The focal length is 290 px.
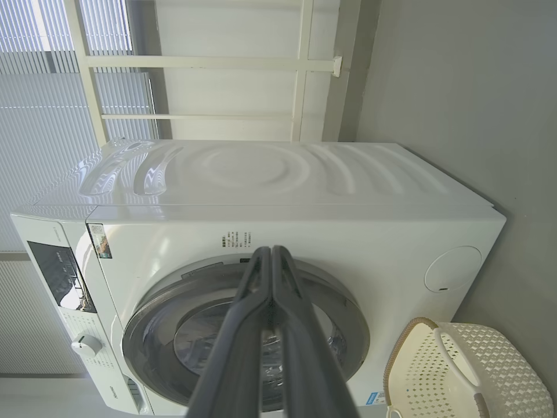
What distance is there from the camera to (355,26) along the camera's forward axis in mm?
888

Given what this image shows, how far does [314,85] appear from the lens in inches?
42.21

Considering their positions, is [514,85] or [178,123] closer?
[514,85]

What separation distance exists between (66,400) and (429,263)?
2303 mm

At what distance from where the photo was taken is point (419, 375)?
2.027 ft

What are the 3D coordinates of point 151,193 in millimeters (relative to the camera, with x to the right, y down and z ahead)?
(-214, -27, 463)

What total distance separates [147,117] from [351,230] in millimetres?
936

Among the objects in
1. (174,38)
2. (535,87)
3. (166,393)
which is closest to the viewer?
(535,87)

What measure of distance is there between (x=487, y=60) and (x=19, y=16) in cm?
136.9

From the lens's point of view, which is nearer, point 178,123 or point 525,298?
point 525,298

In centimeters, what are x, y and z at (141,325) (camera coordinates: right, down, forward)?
(-22.4, 19.2, 44.7)

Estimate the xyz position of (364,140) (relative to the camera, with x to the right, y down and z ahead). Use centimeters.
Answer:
(31.3, -25.0, 103.7)

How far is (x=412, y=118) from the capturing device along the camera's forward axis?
29.48 inches

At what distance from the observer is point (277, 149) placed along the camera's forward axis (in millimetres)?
657

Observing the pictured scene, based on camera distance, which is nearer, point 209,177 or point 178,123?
point 209,177

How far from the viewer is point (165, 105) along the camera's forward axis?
3.403ft

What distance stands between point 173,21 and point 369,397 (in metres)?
1.286

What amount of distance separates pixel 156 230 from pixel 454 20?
2.341 ft

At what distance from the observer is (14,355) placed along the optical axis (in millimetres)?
1624

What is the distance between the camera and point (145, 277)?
1.460ft

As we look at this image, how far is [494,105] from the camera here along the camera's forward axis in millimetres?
504

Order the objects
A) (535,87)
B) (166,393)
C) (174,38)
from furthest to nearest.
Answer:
(174,38), (166,393), (535,87)

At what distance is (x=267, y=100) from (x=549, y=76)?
0.812 m
